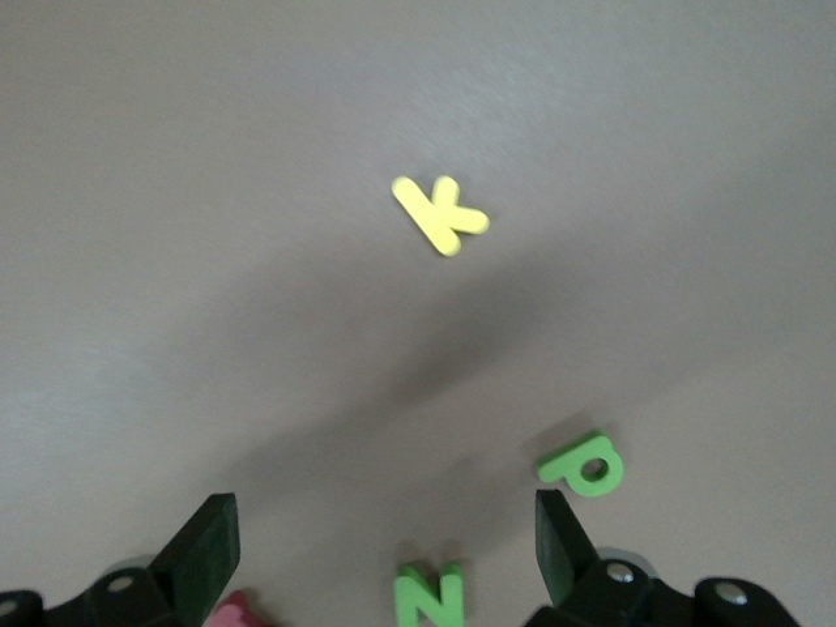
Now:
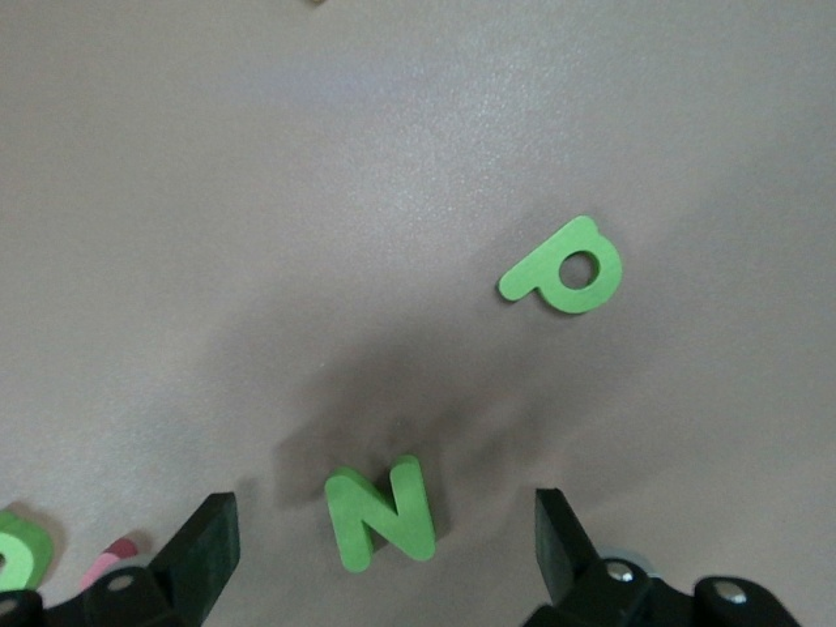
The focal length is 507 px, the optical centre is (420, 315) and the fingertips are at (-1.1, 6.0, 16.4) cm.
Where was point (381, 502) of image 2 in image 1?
[430, 595]
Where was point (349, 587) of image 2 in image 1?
out of view
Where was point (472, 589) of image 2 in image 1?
out of view
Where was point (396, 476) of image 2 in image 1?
[444, 581]
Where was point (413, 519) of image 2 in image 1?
[451, 609]
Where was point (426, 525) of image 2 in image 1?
[459, 613]
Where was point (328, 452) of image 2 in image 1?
[395, 553]
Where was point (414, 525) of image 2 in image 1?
[452, 613]
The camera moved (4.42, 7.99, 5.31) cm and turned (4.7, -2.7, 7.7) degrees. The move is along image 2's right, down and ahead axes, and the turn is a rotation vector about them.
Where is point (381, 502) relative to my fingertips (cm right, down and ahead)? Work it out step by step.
Same point in image 1: (430, 595)
Lens distortion: small
With the camera's turn undone = (430, 595) rotated by (-4.7, 2.7, -7.7) degrees = (497, 647)
Disparity in y = 647 - 502 = 145 px
Pixels from centre = 647 - 315 = 332 px
Depth = (focal length * move down - pixels from centre * move ahead) / disparity = (507 * 7.99 - 332 * 5.31) / 145 = (4050.93 - 1762.92) / 145 = 2288.01 / 145 = 15.8 cm
Right of the camera = (x - centre x) * depth / focal length = (381 - 420) * 15.8 / 507 = -1.2 cm
Down from the camera = (y - centre y) * depth / focal length = (502 - 315) * 15.8 / 507 = 5.8 cm
From the fingertips = (right, down, depth) - fingertips = (-1.2, 5.8, 15.8) - (-1.1, 6.0, 16.4) = (-0.1, -0.2, -0.6) cm
Is that point where the fingertips would close? yes
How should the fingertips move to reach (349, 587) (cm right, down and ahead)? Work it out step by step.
Same point in image 1: out of view, so can't triangulate
Depth by eye: about 16.3 cm
Right of the camera = (x - centre x) * depth / focal length = (349 - 420) * 16.3 / 507 = -2.3 cm
Down from the camera = (y - centre y) * depth / focal length = (587 - 315) * 16.3 / 507 = 8.7 cm
From the fingertips = (right, down, depth) - fingertips = (-2.3, 8.7, 16.3) - (-1.1, 6.0, 16.4) = (-1.2, 2.7, -0.1) cm
Is that point where the fingertips would close? no
